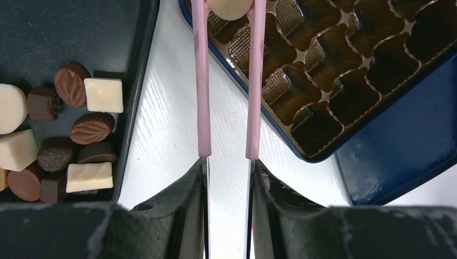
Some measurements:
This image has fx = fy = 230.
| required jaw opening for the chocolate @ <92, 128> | 2.5 cm |
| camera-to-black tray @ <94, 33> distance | 18.2 cm |
